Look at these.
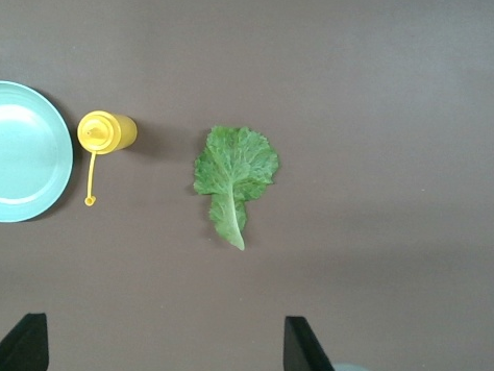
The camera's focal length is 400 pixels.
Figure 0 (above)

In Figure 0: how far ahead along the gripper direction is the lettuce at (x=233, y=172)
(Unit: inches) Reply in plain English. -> The gripper's remaining advance to be level with the lettuce at (x=233, y=172) is 16.0 inches.
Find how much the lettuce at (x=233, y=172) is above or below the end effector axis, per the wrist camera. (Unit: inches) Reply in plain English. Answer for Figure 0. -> Measured in the wrist cam image, the lettuce at (x=233, y=172)'s vertical distance from the end effector's aim line is 0.9 inches up.
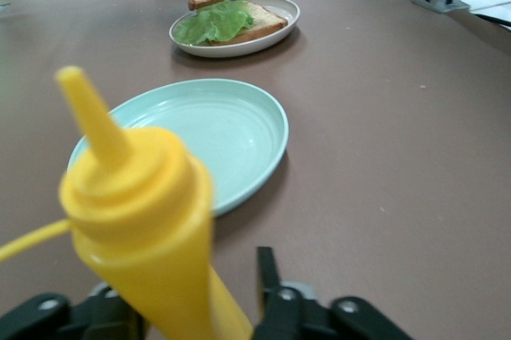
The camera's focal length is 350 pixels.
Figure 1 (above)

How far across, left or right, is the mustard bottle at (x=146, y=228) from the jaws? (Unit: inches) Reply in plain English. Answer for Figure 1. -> The lateral shift required before the jaws line up with the mustard bottle at (x=146, y=228) is 0.5 inches to the left.
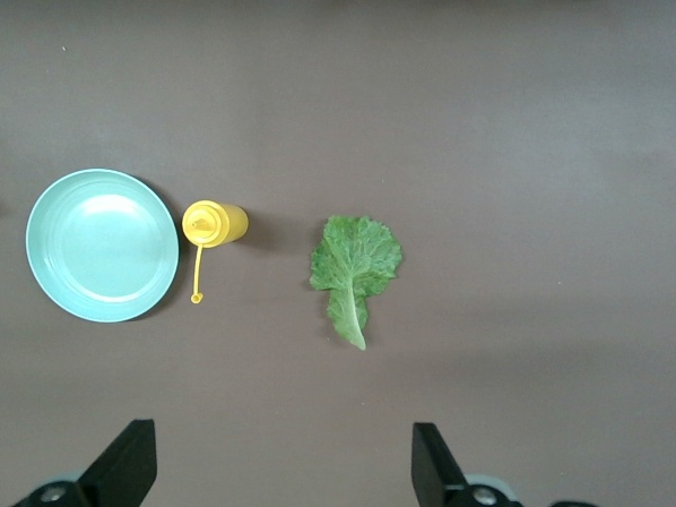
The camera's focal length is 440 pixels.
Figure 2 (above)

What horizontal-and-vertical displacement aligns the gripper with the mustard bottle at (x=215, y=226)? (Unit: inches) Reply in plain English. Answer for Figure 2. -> The end effector points straight at the mustard bottle at (x=215, y=226) after shifting 3.4 inches to the left and 3.0 inches up.
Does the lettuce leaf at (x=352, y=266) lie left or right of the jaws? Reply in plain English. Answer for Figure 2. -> The lettuce leaf at (x=352, y=266) lies to the gripper's right.
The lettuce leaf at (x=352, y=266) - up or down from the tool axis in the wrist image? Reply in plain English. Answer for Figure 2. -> As shown by the wrist cam, the gripper reaches the lettuce leaf at (x=352, y=266) in aim by moving up.
